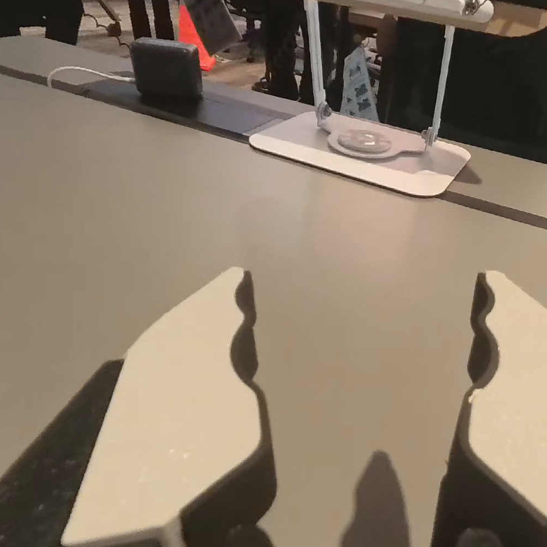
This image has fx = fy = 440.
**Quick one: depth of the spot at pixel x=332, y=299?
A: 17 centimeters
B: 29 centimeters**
B

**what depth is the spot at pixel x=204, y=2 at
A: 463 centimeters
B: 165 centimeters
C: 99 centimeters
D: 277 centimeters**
D

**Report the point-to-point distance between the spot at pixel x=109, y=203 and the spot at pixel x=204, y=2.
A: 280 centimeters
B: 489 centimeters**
A

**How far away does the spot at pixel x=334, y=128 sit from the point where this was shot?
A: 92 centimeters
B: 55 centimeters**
B

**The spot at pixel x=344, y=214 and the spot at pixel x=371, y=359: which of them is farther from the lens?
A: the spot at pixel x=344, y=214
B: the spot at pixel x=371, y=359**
A

